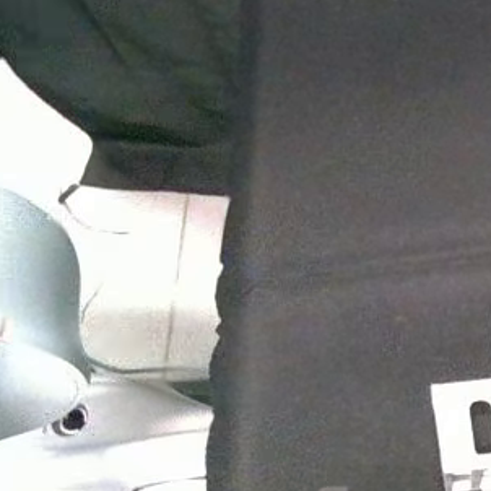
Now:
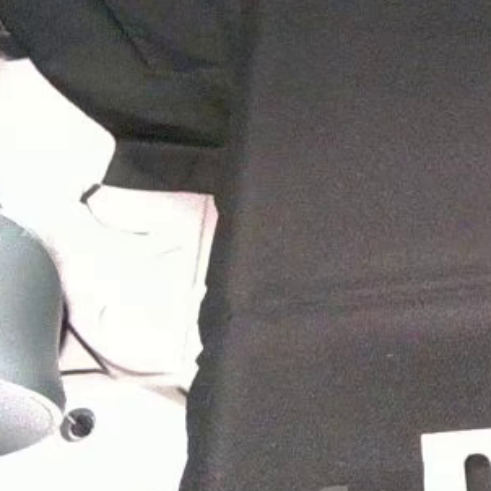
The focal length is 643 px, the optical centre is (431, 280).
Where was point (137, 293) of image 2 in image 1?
[119, 292]
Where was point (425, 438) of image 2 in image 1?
[434, 388]
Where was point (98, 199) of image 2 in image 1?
[76, 199]
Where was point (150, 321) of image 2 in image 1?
[133, 319]
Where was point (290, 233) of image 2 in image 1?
[302, 213]
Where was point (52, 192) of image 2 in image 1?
[34, 191]
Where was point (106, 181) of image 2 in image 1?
[84, 181]
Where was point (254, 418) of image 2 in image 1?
[278, 377]
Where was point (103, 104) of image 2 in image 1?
[80, 105]
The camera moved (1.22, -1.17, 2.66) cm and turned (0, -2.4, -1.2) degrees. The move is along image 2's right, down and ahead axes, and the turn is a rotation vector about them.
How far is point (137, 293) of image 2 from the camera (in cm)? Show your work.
Match in image 1: (119, 292)
Lens distortion: small
Corrected for the turn = (119, 292) rotated by (0, 2.4, 1.2) degrees = (151, 286)
Parallax in x = 151 - 137 = 14 px
Pixels from centre = 151 - 431 = -280 px
Depth = (focal length * move right - pixels from centre * move ahead) / parallax = (643 * 1.22 - (-280) * 2.66) / 14 = (784.46 - (-744.8)) / 14 = 1529.26 / 14 = 109.2 cm
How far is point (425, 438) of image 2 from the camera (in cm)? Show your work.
Match in image 1: (434, 388)
Lens distortion: small
Corrected for the turn = (434, 388) rotated by (0, 2.4, 1.2) degrees = (459, 388)
Parallax in y = 388 - 438 = -50 px
Pixels from centre = 388 - 280 = 108 px
Depth = (focal length * move down - pixels from centre * move ahead) / parallax = (643 * (-1.17) - 108 * 2.66) / (-50) = (-752.31 - 287.28) / (-50) = -1039.59 / (-50) = 20.8 cm
